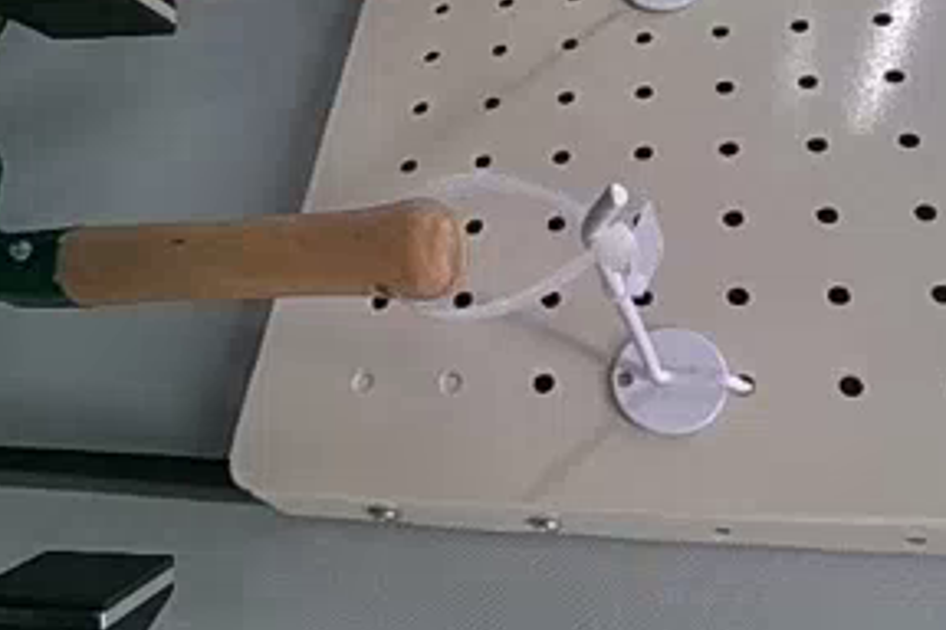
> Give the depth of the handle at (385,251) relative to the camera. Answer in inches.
5.3 inches.
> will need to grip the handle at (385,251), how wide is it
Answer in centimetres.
1.5 centimetres.
